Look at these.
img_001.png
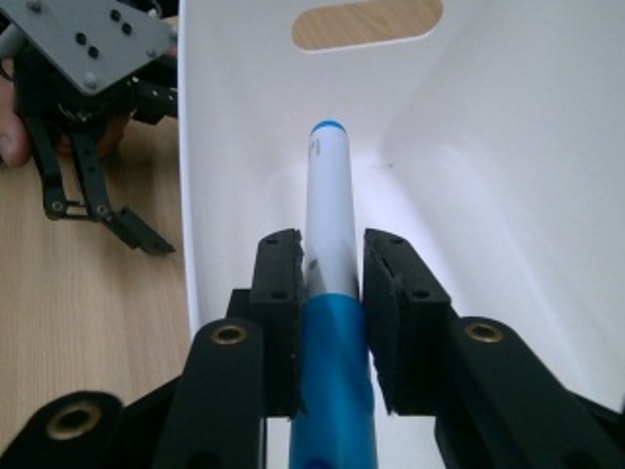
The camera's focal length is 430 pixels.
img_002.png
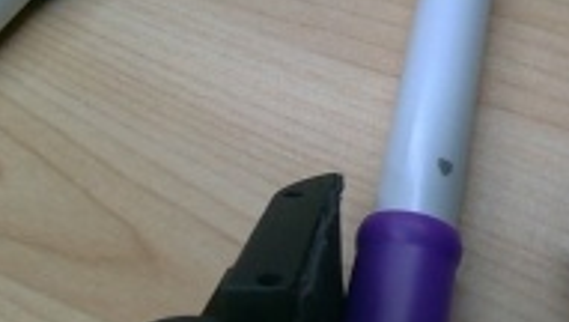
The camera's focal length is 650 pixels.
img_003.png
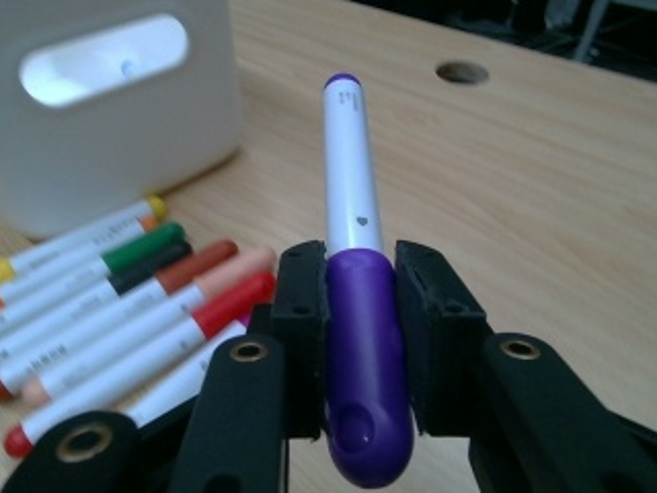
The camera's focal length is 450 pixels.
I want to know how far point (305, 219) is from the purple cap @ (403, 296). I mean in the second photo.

approx. 1.7 cm

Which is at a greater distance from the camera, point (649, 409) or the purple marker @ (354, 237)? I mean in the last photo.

point (649, 409)

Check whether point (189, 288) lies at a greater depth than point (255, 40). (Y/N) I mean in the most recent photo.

N

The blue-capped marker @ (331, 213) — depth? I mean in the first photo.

approx. 12.0 cm

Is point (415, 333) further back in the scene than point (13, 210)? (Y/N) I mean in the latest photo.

N

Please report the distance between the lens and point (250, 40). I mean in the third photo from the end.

approx. 22.0 cm

